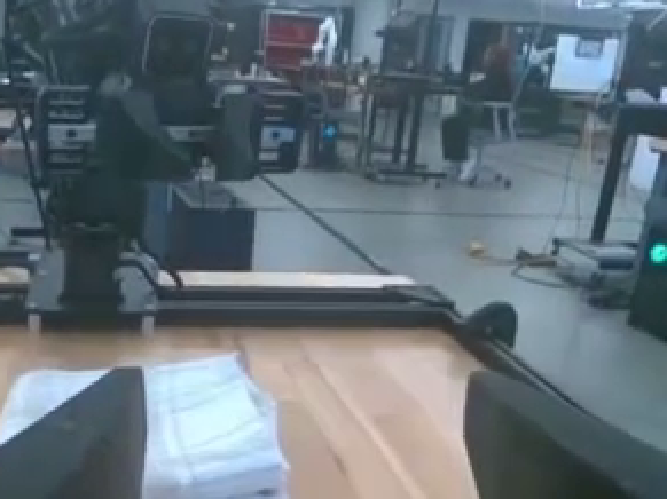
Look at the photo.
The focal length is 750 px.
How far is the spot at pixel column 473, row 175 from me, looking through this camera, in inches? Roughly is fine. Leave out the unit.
178
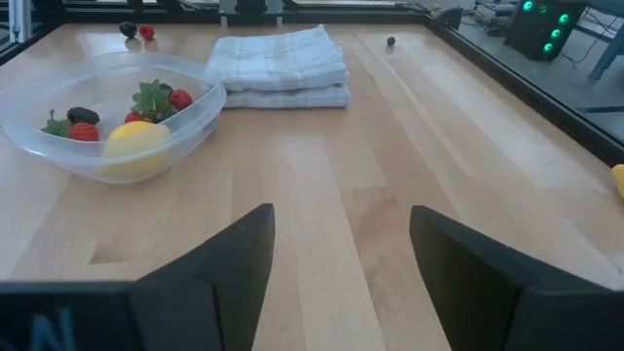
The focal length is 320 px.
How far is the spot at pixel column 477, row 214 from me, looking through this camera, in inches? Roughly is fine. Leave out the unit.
10
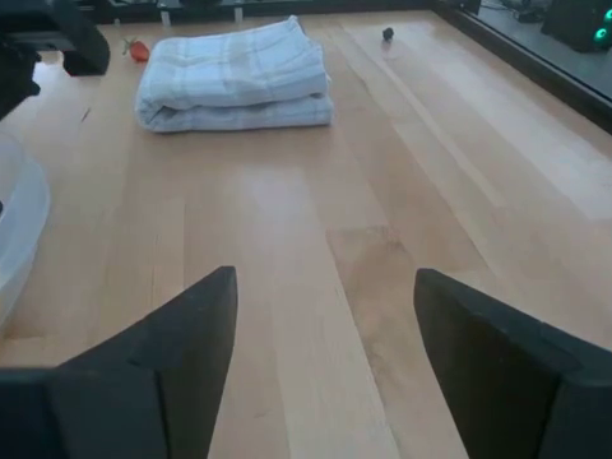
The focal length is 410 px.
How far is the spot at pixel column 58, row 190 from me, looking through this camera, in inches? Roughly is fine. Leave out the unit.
12
